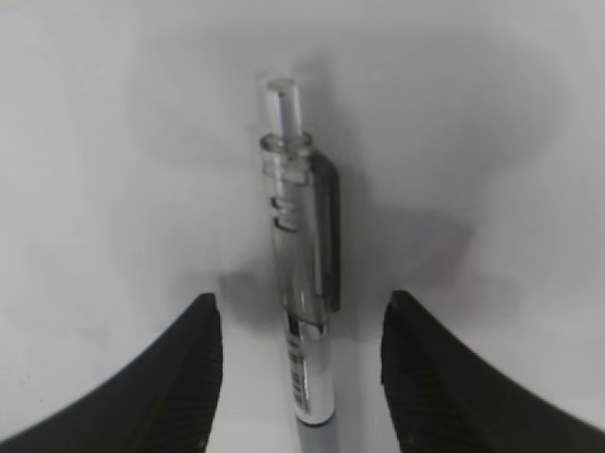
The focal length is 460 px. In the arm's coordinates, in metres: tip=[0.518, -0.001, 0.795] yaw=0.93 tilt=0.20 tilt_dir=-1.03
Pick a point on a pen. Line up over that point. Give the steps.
Pen: at (304, 311)
Spot straight below the gripper: (300, 306)
Error right in the image ≈ 0.002 m
Error up in the image ≈ 0.006 m
Image right, in the arm's axes = (cos(yaw), sin(yaw)) = (cos(0.93), sin(0.93)) = (0.598, 0.802)
Image up, in the arm's axes = (-sin(yaw), cos(yaw)) = (-0.802, 0.598)
Move = error right × image right + error up × image up = 0.002 × (0.598, 0.802) + 0.006 × (-0.802, 0.598) = (-0.004, 0.005) m
Target = tip + move = (0.518, -0.001) + (-0.004, 0.005) = (0.514, 0.004) m
Distance to move = √((-0.004)² + 0.005²) = 0.006 m
Lined up already (within 0.02 m)? 0.006 < 0.02, so yes
